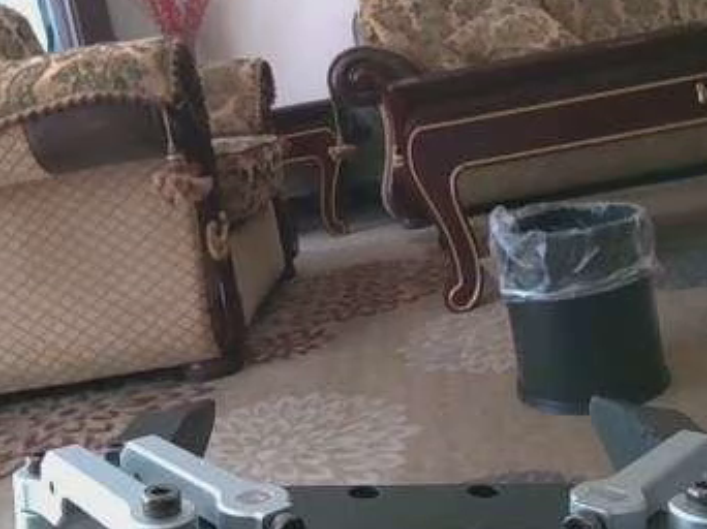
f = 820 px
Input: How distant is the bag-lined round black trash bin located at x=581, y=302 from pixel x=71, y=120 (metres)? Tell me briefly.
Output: Around 0.88 meters, point to point.
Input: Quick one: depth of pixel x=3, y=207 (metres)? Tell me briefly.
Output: Depth: 1.53 meters.
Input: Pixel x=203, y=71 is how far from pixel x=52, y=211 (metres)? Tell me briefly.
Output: Just about 0.91 meters.
